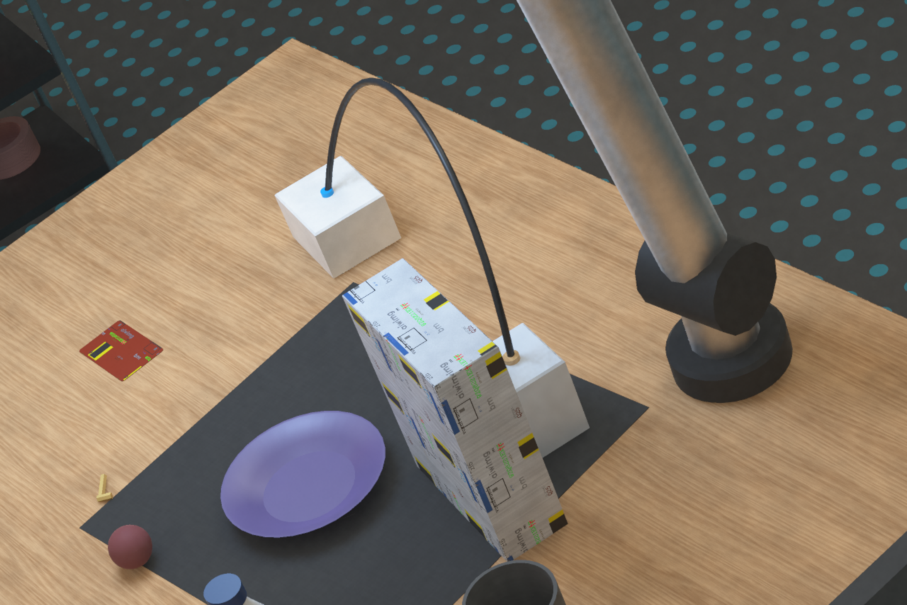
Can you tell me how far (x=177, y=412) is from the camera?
2324 mm

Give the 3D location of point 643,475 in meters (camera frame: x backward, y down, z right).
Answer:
(-2.067, 0.148, 0.162)

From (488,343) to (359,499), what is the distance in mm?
262

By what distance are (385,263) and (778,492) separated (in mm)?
558

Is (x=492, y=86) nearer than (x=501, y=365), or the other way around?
(x=501, y=365)

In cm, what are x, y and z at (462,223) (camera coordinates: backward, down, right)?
(-241.4, -7.9, 0.9)

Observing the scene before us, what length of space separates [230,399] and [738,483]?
54.0cm

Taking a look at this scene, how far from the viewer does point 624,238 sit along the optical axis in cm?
231.8

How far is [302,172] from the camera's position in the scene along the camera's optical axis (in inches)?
101.08

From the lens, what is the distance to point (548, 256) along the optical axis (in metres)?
2.33

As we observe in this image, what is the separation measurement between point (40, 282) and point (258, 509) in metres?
0.51

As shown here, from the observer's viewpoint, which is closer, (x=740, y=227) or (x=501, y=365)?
(x=501, y=365)

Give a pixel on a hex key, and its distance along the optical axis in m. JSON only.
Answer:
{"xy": [102, 489], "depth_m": 2.261}

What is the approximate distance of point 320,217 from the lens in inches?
94.01

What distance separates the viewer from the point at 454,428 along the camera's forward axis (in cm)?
193.7

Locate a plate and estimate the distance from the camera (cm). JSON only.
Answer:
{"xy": [302, 474], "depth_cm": 219.4}

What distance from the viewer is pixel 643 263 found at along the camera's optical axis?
207.1 centimetres

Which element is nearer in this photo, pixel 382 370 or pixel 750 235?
pixel 382 370

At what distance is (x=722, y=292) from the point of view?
202.3cm
